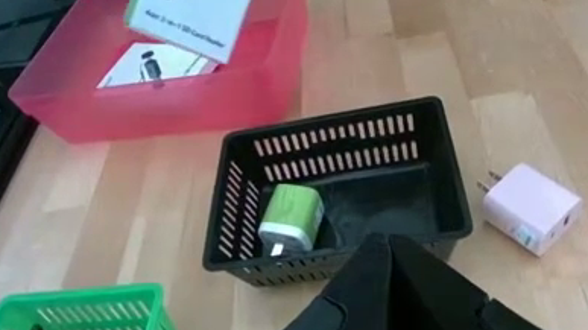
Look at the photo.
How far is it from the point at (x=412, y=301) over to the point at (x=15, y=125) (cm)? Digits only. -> 54.3
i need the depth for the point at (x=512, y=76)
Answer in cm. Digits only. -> 39.3
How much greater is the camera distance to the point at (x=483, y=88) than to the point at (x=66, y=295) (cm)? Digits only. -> 9.3
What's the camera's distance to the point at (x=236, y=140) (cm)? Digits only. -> 35.4
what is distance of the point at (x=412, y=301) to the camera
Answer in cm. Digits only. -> 7.9
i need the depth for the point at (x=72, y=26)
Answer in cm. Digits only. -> 53.5
